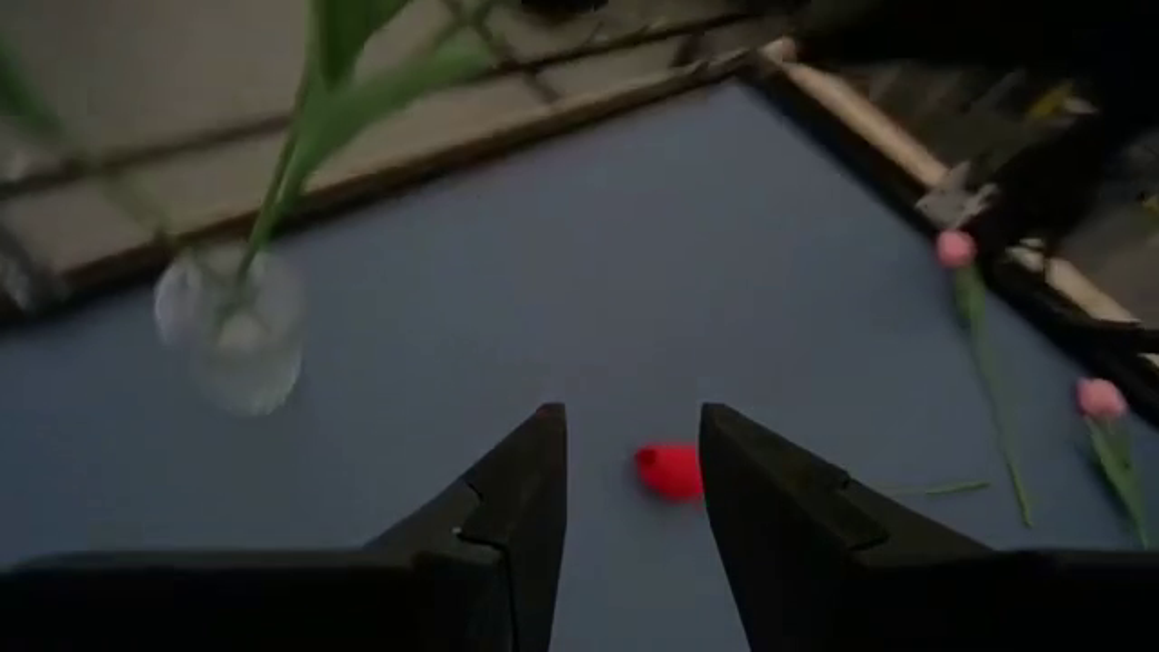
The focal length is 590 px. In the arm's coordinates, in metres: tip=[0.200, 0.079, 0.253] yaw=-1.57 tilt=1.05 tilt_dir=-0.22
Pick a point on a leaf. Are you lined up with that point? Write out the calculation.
Leaf: at (344, 35)
Where the gripper would land if lowered vertically: below the image
Gap right in the image ≈ -0.086 m
Gap up in the image ≈ 0.144 m
Image right, in the arm's axes = (cos(yaw), sin(yaw)) = (cos(-1.57), sin(-1.57)) = (0.001, -1.000)
Image up, in the arm's axes = (-sin(yaw), cos(yaw)) = (1.000, 0.001)
Move = gap right × image right + gap up × image up = -0.086 × (0.001, -1.000) + 0.144 × (1.000, 0.001) = (0.144, 0.086) m
Target = tip + move = (0.200, 0.079) + (0.144, 0.086) = (0.344, 0.165) m
Distance to move = √(0.144² + 0.086²) = 0.168 m
Lined up (within 0.02 m)? 0.168 ≥ 0.02, so no
